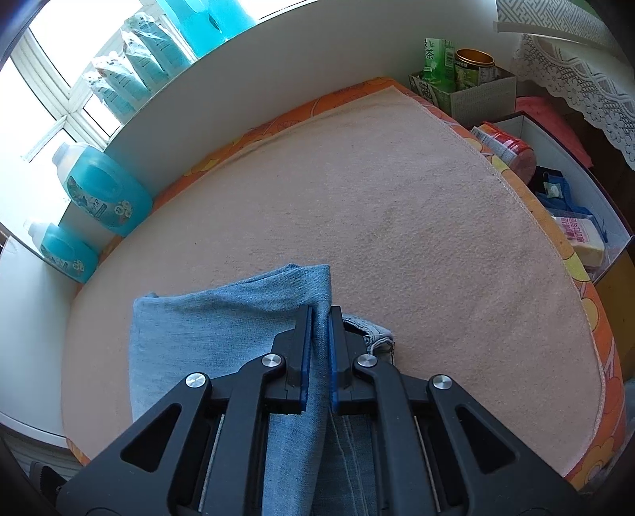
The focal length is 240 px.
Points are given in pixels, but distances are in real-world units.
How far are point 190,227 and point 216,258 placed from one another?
10.5 centimetres

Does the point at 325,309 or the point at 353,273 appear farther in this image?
the point at 353,273

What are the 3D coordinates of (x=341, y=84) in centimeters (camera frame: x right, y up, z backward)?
(4.4, 31.7, -38.2)

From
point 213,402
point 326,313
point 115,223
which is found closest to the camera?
point 213,402

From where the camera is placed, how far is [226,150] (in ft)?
1.391

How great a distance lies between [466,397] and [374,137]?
0.298 metres

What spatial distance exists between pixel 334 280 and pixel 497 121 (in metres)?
0.437

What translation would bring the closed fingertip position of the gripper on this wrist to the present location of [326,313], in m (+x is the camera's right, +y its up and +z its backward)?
(0.003, 0.006, 0.010)

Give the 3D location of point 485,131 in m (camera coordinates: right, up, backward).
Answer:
(0.257, 0.185, -0.274)

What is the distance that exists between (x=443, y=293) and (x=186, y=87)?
0.486 meters

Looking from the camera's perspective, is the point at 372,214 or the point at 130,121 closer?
the point at 372,214

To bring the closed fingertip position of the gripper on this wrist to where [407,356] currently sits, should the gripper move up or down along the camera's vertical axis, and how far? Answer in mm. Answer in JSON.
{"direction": "down", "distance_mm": 36}

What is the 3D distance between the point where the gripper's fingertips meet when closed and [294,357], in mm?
48

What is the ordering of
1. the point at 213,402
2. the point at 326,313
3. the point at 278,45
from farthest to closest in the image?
the point at 278,45 → the point at 326,313 → the point at 213,402

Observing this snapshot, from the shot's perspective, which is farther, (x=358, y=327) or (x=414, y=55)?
(x=414, y=55)

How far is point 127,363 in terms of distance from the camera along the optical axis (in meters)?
0.257

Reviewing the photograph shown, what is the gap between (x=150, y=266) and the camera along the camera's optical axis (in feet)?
1.121

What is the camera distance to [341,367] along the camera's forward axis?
2.99 inches

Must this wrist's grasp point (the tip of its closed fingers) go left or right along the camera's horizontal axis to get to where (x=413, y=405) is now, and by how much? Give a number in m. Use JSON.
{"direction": "right", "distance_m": 0.029}

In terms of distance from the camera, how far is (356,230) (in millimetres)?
222

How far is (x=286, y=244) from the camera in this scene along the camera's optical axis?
24.6 centimetres

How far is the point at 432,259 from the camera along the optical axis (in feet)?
0.594

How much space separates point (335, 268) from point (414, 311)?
0.252 ft

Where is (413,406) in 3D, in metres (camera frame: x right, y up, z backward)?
(0.031, -0.049, -0.063)

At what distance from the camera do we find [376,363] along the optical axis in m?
0.076

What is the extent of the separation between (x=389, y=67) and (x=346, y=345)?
19.34 inches

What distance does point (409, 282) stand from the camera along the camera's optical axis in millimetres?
180
